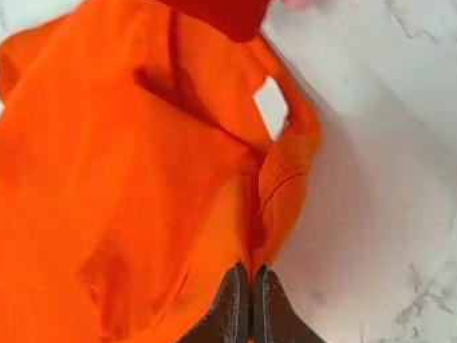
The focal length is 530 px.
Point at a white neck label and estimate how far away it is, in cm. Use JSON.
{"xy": [271, 106], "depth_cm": 23.1}
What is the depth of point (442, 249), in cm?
18.9
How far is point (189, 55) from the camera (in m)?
0.268
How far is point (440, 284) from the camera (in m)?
0.191
